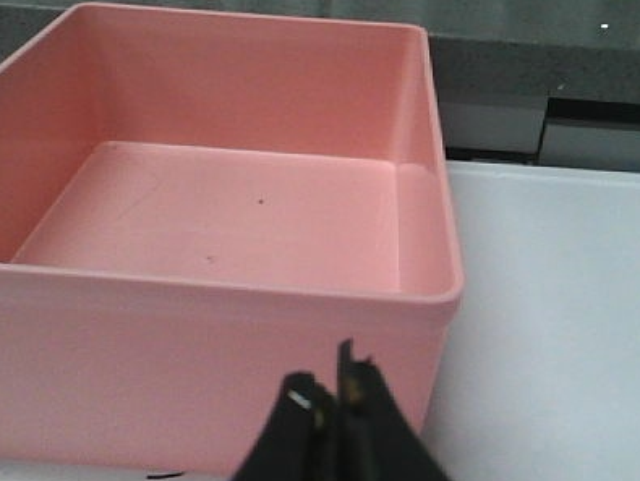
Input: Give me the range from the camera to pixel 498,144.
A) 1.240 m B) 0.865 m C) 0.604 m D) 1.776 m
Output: C) 0.604 m
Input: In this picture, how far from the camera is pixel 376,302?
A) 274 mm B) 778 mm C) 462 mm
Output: A) 274 mm
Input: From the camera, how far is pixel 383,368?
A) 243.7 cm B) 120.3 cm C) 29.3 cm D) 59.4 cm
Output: C) 29.3 cm
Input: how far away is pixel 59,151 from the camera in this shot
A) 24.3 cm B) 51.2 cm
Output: B) 51.2 cm
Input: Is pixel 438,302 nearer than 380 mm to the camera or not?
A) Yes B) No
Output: A) Yes
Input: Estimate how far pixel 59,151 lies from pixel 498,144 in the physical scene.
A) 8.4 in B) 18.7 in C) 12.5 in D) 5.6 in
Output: C) 12.5 in
